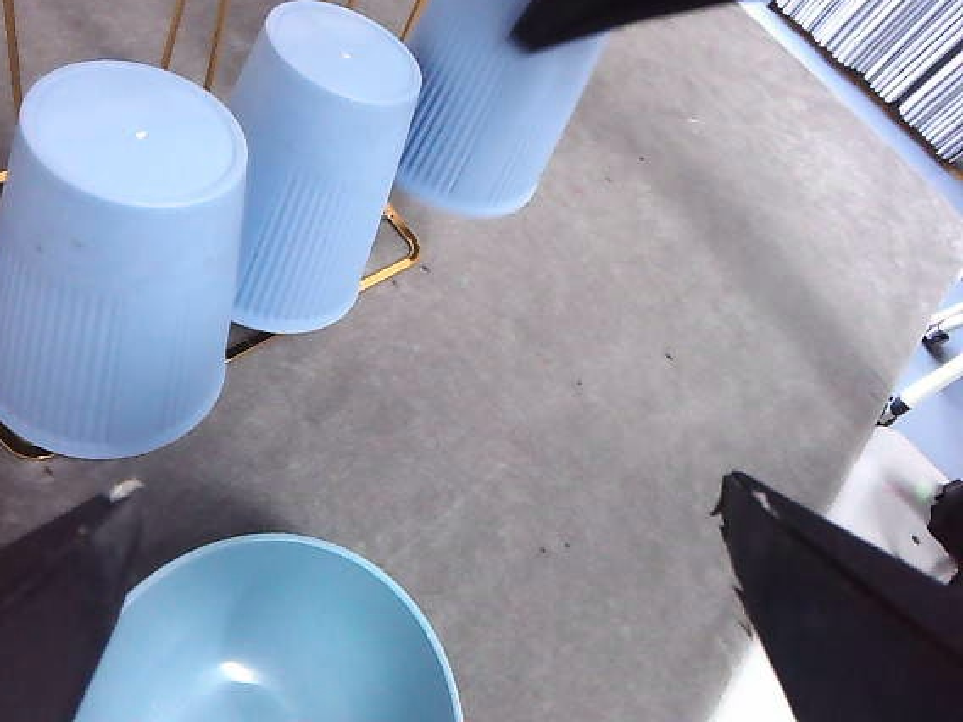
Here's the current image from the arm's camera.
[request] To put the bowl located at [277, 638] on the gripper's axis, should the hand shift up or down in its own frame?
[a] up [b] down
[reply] b
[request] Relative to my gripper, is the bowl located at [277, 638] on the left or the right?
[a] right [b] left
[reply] b
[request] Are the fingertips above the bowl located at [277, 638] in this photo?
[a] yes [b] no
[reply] a
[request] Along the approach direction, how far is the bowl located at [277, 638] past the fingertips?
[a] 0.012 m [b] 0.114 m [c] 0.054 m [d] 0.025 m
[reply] b
